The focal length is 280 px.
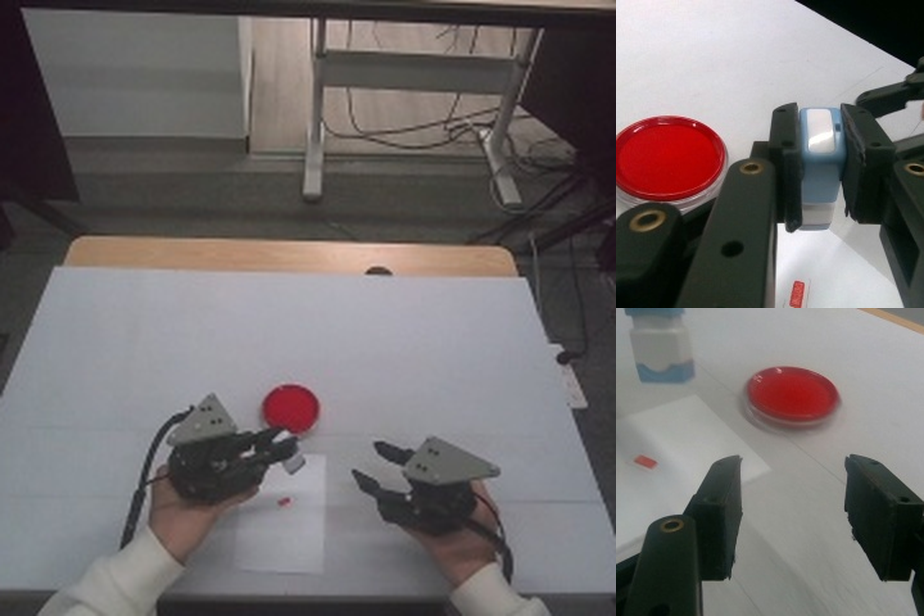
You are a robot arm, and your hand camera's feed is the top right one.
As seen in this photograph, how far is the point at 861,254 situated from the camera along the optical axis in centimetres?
19.0

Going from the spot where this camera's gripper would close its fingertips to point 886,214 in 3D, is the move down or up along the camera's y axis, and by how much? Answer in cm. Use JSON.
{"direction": "down", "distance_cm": 2.3}

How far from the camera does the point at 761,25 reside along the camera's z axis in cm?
40.6

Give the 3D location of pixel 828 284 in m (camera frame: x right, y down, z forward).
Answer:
(0.037, 0.082, 0.173)

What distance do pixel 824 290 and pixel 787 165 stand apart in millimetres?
122

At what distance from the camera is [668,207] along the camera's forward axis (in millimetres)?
68

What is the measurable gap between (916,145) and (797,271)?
11.0 centimetres

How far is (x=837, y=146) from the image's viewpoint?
9.5 cm

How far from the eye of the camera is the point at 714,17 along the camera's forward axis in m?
0.390

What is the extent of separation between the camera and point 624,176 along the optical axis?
0.185 m

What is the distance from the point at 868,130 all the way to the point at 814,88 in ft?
0.805

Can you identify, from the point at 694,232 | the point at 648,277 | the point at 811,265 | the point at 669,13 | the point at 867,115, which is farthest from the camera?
the point at 669,13

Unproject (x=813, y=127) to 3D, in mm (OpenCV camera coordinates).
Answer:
(16, -10, 100)

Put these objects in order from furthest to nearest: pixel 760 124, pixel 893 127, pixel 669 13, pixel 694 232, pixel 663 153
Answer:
pixel 669 13 > pixel 893 127 > pixel 760 124 > pixel 663 153 > pixel 694 232

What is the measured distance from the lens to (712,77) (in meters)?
0.296

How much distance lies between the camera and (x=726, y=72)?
30.7cm

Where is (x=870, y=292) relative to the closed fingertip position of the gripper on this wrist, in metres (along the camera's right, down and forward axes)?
(0.049, 0.094, 0.067)

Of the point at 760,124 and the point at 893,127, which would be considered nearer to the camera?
the point at 760,124

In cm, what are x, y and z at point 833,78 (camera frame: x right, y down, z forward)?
(8.1, -9.6, 34.8)

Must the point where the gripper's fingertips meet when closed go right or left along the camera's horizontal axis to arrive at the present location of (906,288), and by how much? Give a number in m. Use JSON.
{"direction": "right", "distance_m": 0.018}

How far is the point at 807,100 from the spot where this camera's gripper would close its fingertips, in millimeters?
206

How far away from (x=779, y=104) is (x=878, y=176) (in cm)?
21.6

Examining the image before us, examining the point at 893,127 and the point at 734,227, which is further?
the point at 893,127

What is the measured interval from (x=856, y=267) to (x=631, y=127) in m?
0.184

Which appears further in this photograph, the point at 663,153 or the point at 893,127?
the point at 893,127

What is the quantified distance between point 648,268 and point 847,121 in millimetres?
74

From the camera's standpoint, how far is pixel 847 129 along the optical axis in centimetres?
9.6
